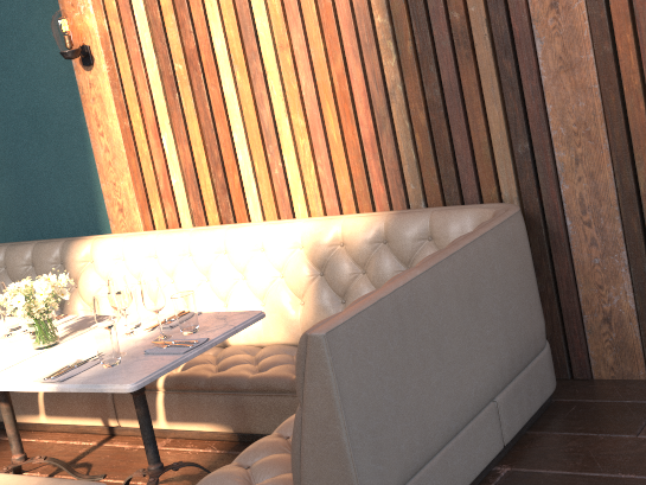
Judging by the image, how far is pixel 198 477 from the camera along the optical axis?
15.0 feet

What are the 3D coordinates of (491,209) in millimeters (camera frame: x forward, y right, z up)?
(4475, 724, 142)

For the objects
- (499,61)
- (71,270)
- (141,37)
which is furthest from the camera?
(71,270)

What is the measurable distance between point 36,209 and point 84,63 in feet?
3.56

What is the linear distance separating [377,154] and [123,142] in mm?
1619

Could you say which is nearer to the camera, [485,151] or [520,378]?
[520,378]

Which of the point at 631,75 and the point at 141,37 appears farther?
the point at 141,37

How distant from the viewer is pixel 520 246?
4.28m

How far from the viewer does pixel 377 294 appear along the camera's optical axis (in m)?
3.44

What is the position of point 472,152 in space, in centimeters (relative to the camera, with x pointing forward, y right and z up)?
(468, 67, 40)

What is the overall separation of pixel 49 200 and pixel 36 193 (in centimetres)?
11

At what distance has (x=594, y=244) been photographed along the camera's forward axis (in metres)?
4.46

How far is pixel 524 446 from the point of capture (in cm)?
413

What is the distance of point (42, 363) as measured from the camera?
4248mm

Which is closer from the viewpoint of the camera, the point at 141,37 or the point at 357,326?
the point at 357,326

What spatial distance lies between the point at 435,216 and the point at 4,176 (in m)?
3.10

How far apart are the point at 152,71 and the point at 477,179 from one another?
1.92m

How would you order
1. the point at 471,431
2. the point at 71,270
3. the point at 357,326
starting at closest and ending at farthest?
1. the point at 357,326
2. the point at 471,431
3. the point at 71,270

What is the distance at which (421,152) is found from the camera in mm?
4801

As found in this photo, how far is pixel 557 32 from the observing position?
429 centimetres

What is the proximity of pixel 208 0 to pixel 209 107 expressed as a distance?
547 millimetres

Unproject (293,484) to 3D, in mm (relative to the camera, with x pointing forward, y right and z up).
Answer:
(3505, -92, -783)

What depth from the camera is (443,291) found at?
373 centimetres
